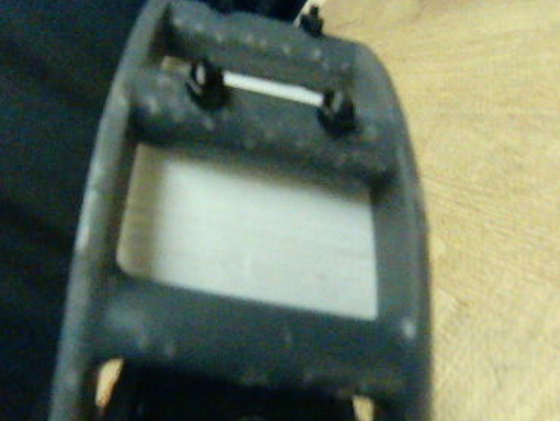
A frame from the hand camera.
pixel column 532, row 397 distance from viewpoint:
7 inches.
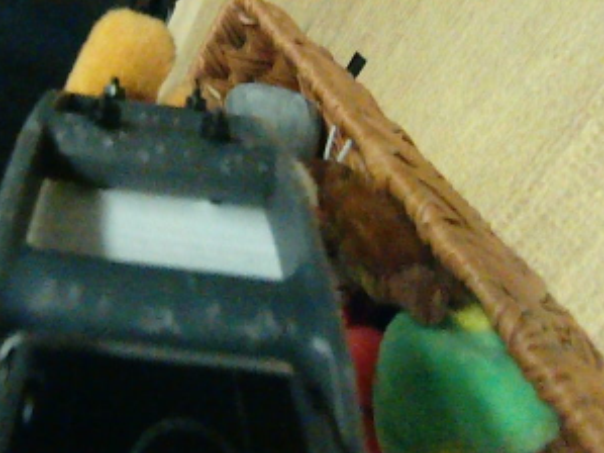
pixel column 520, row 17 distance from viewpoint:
10 inches.
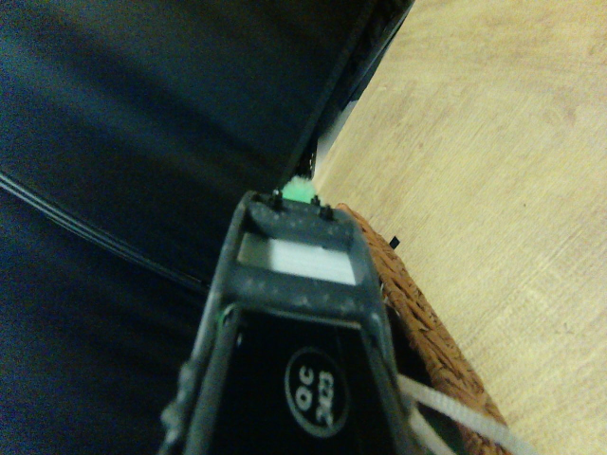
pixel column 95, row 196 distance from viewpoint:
24 inches.
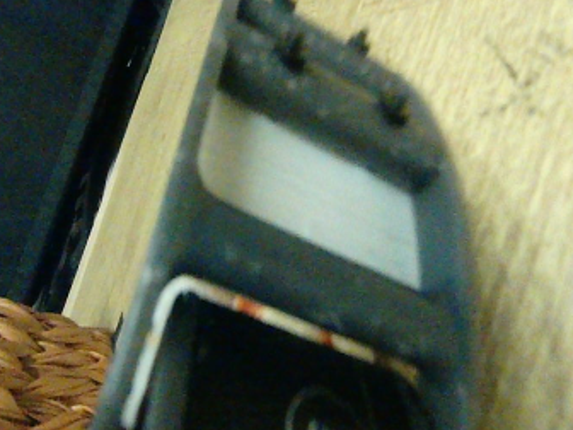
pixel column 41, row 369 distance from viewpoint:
8 inches.
